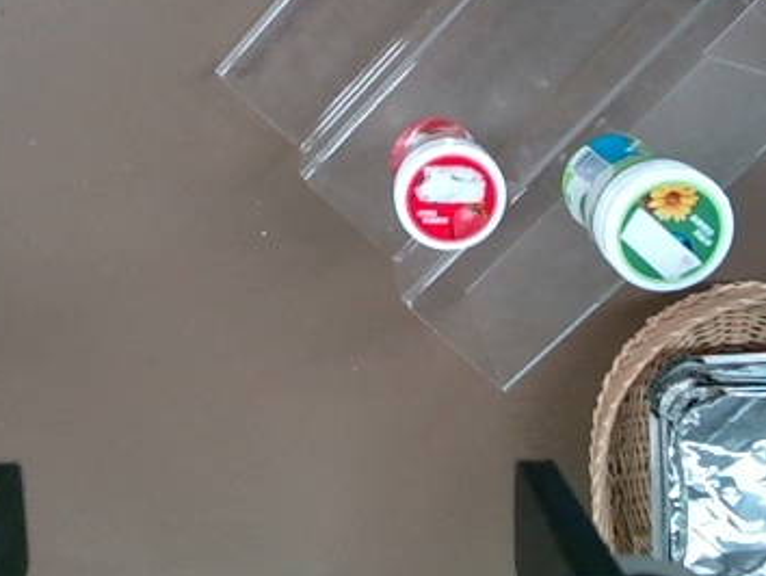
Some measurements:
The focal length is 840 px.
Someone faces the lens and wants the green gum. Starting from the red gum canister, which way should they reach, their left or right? left
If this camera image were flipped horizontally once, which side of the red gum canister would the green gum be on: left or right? left
